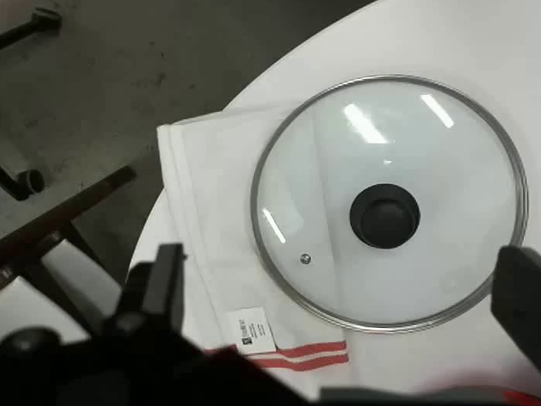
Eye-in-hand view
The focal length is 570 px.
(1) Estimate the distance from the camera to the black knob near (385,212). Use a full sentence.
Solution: The photo places the black knob near (385,212) at a depth of 474 millimeters.
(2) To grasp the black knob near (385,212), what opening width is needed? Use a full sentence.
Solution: From the image, the width of the black knob near (385,212) is estimated at 59 millimeters.
